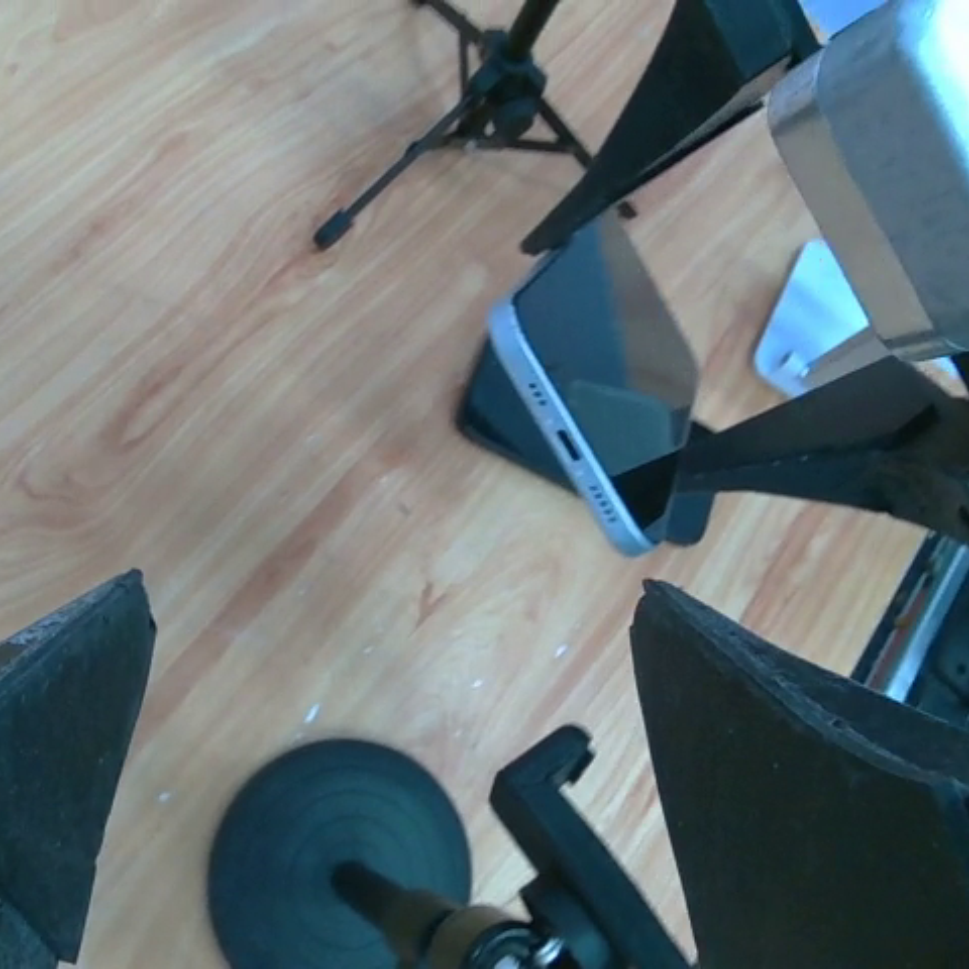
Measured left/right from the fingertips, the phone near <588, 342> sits five centimetres to the right.
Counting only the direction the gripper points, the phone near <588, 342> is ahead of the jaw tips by nine centimetres.
